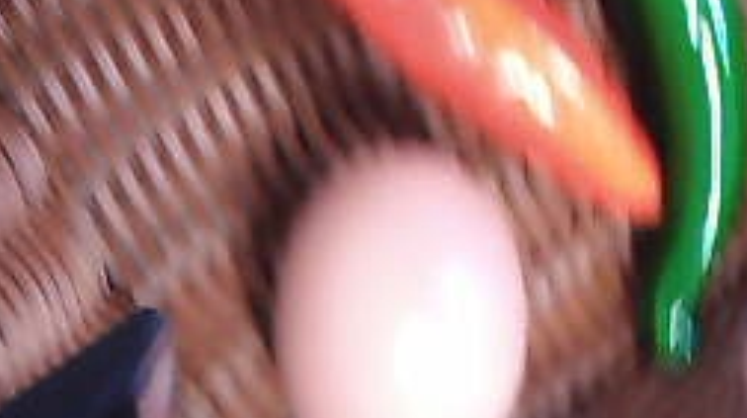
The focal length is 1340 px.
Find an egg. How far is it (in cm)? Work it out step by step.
Position in the image: (398, 280)
Edges: (278, 317), (526, 337)
Apparent span = √((526 − 278)² + (337 − 317)²) = 249 px
Actual span ≈ 4.2 cm
Depth = focal length × actual span / apparent span = 1340 × 4.2 / 249 = 22.6 cm
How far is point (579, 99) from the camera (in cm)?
25.1
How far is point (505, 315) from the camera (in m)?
0.23
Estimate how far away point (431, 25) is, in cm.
24.1
